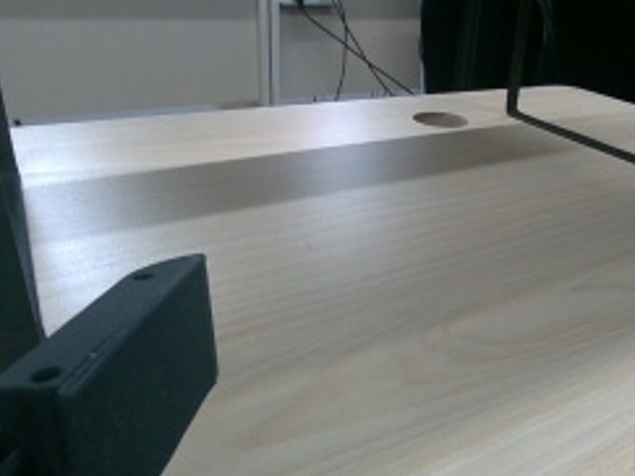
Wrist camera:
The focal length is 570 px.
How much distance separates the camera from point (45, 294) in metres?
0.211 meters.
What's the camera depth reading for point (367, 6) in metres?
1.491 meters.
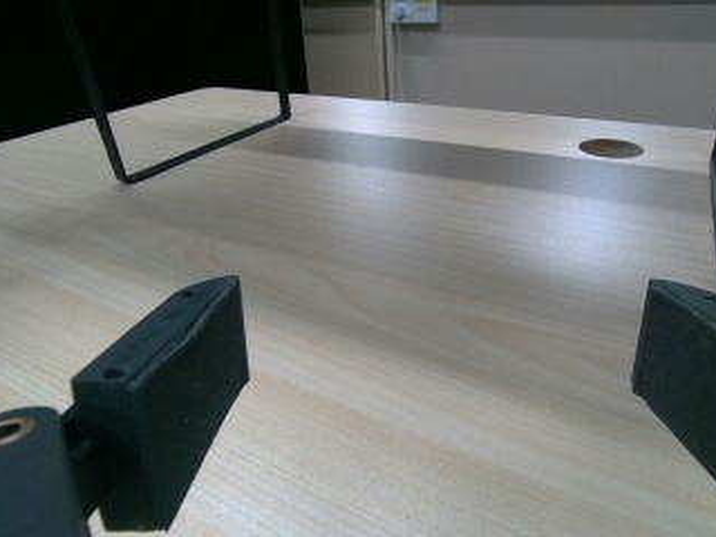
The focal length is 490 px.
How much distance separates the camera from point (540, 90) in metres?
1.284 meters.
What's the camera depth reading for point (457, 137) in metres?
0.390 meters.
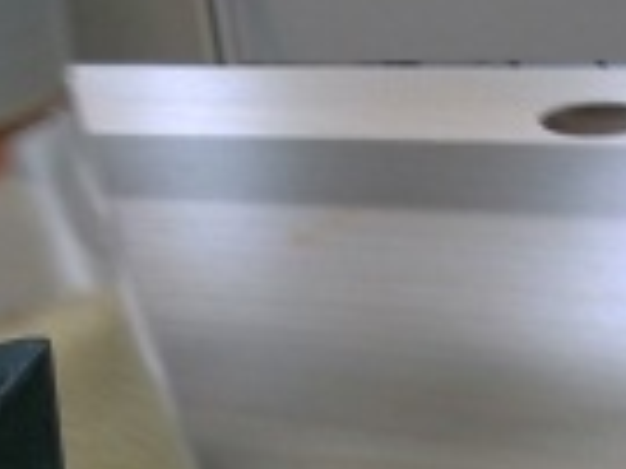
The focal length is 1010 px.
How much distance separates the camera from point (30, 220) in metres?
0.143 meters.
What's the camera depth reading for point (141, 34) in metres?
1.606 meters.
